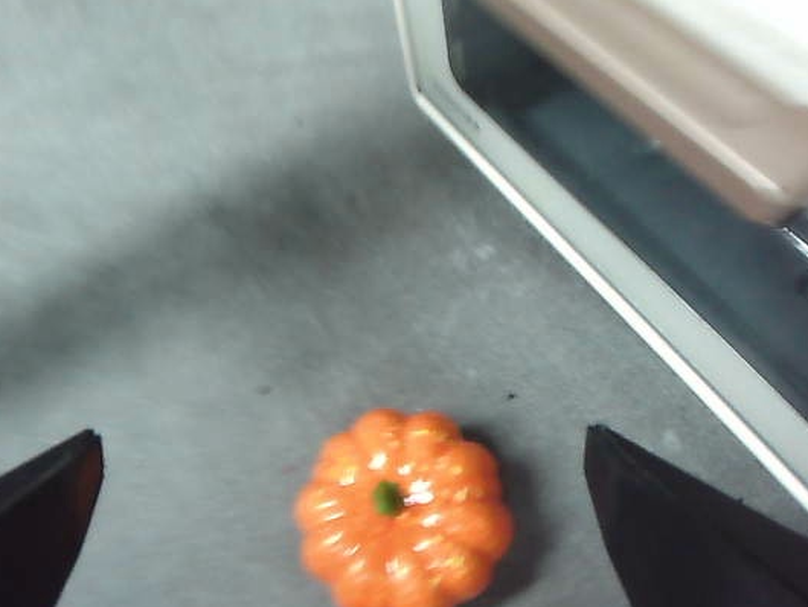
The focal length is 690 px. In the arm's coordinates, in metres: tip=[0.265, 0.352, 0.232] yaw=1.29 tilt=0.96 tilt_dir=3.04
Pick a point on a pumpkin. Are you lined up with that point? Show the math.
Pumpkin: pixel (403, 536)
Spot straight below the gripper: (443, 590)
Gap right in the picture ≈ -0.013 m
Gap up in the picture ≈ 0.017 m
Picture right, in the arm's axes = (cos(yaw), sin(yaw)) = (cos(1.29), sin(1.29)) = (0.277, 0.961)
Picture up, in the arm's axes = (-sin(yaw), cos(yaw)) = (-0.961, 0.277)
Move = gap right * picture right + gap up * picture up = -0.013 * (0.277, 0.961) + 0.017 * (-0.961, 0.277) = (-0.020, -0.008) m
Goal = tip + move = (0.265, 0.352) + (-0.020, -0.008) = (0.245, 0.344) m
Distance to move = sqrt((-0.020)^2 + (-0.008)^2) = 0.022 m
Lined up (within 0.02 m)? 0.022 >= 0.02, so no
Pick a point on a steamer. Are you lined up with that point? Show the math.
Steamer: pixel (575, 241)
Spot straight below the gripper: (443, 590)
Gap right in the picture ≈ 0.069 m
Gap up in the picture ≈ 0.144 m
Picture right, in the arm's axes = (cos(yaw), sin(yaw)) = (cos(1.29), sin(1.29)) = (0.277, 0.961)
Picture up, in the arm's axes = (-sin(yaw), cos(yaw)) = (-0.961, 0.277)
Move = gap right * picture right + gap up * picture up = 0.069 * (0.277, 0.961) + 0.144 * (-0.961, 0.277) = (-0.119, 0.106) m
Goal = tip + move = (0.265, 0.352) + (-0.119, 0.106) = (0.146, 0.458) m
Distance to move = sqrt((-0.119)^2 + 0.106^2) = 0.159 m
Lined up (within 0.02 m)? 0.159 >= 0.02, so no
